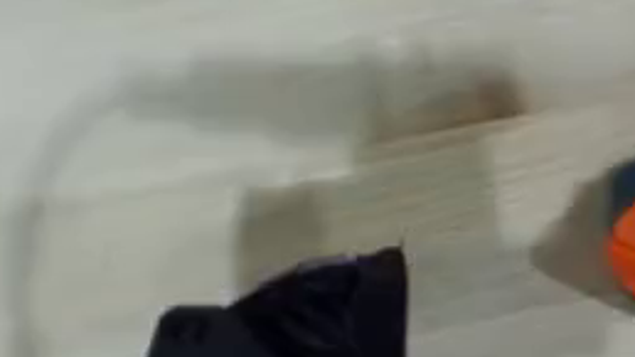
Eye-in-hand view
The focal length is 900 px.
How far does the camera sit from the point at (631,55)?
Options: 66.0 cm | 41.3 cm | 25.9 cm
41.3 cm
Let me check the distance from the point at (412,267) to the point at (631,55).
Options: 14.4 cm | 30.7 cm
14.4 cm
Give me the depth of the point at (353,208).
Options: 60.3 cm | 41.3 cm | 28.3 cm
41.3 cm
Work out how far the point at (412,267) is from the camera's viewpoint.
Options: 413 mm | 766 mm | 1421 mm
413 mm
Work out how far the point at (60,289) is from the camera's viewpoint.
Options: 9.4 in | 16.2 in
16.2 in
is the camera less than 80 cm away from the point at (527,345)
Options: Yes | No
Yes
